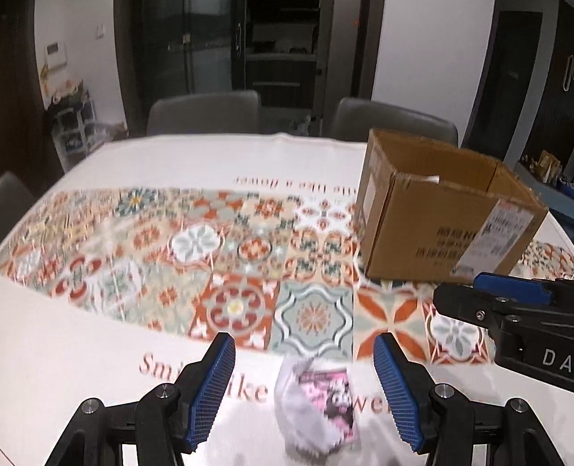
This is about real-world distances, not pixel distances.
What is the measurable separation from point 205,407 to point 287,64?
11.257ft

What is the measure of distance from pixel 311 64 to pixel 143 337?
3286 mm

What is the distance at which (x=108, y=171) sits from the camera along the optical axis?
23.41 inches

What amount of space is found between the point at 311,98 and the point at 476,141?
2.146 meters

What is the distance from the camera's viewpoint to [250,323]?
0.288 meters

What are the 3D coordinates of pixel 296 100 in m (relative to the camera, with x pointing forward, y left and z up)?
(3.069, -0.097, 1.627)

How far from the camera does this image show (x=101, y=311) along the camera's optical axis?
28.9 cm

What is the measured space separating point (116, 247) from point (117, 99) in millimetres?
1649

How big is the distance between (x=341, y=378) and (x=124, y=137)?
1.944 m

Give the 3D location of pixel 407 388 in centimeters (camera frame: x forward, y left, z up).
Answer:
(7.4, -4.0, -5.1)

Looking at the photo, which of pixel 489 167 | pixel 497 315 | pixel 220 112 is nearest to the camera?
pixel 497 315

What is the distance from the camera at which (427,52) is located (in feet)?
3.415

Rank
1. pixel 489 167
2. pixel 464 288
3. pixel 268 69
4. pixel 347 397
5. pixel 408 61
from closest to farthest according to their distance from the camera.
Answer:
pixel 464 288 → pixel 347 397 → pixel 489 167 → pixel 408 61 → pixel 268 69

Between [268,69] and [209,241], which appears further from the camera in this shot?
[268,69]

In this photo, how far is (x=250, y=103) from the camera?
2.335 feet

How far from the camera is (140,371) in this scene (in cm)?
23.5

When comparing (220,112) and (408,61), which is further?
(408,61)

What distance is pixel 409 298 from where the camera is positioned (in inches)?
12.30

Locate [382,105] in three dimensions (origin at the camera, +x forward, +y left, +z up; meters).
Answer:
(0.672, -0.255, 0.363)

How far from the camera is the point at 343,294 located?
1.040 ft

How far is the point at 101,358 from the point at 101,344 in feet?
0.065

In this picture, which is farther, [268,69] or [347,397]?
[268,69]

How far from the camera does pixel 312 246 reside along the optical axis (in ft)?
1.245
